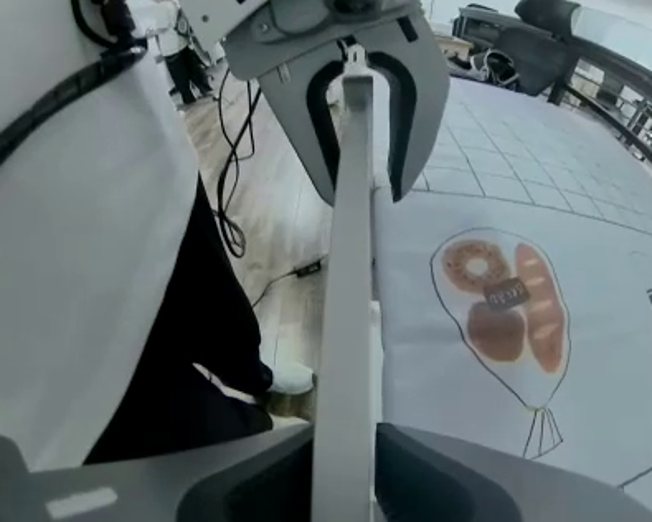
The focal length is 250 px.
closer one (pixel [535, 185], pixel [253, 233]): Pixel [535, 185]
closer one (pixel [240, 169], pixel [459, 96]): Pixel [459, 96]
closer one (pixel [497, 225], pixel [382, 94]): Pixel [497, 225]
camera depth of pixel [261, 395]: 80.4 cm
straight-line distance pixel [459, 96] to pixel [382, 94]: 18.5 cm
